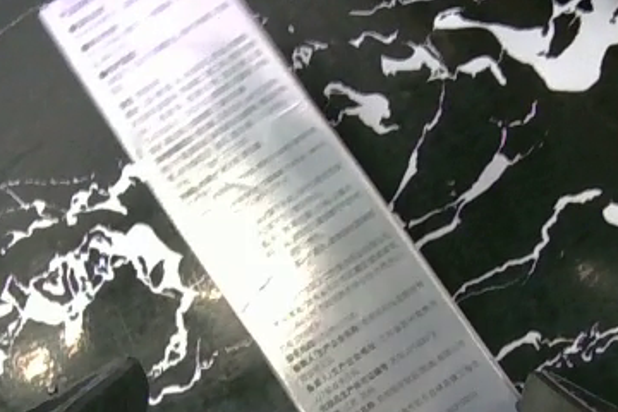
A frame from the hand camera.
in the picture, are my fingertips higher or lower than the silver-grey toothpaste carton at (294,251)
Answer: lower
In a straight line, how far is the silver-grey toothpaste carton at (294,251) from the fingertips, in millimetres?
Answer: 32
